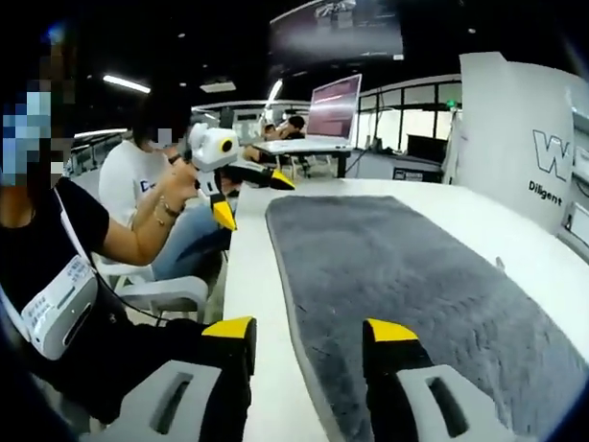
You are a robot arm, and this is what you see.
### What depth does the camera see point (351,264) at? I need it in inches. Roughly is fine. Spell it out.
Ten inches.

### Is point (336,180) more than 70 inches from where the picture was taken? Write 1 for yes and 0 for no.
0

### What's farther from the viewpoint: point (262,189) or point (354,339)?
Point (262,189).

### Say the depth of point (368,299). I need it in inches. Roughly is fine. Spell it out.
Seven inches.

### What is the distance between the camera and point (373,242)? I need it in inches. Roughly is fine. Spell it out.
Twelve inches.

### Is the camera more than 20 inches away from point (348,244)? Write 1 for yes and 0 for no.
0

